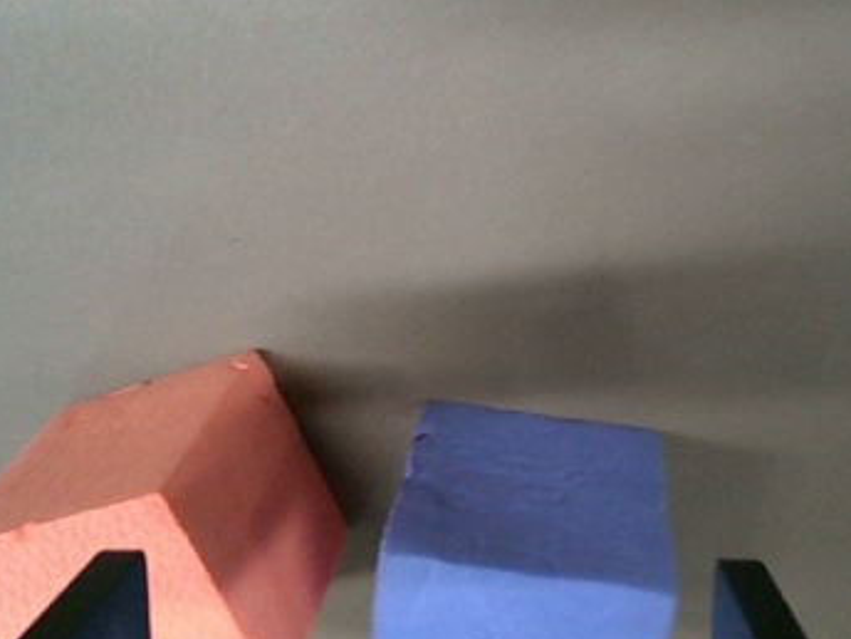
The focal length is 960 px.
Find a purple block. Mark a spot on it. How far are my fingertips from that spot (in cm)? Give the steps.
Where the fingertips would meet: pixel (432, 608), depth ≈ 16.4 cm
Purple block: pixel (523, 593), depth ≈ 19.2 cm
Ahead = object depth − fingertip depth = 19.2 − 16.4 = 2.8 cm
Right of the fingertips ≈ 1.6 cm
Down from the fingertips ≈ 0.8 cm
Total distance = √(ahead² + right² + down²) = √(2.8² + 1.6² + 0.8²) = 3.3 cm
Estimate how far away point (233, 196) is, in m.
0.227
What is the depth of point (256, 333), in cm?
24.0
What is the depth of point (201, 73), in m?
0.216
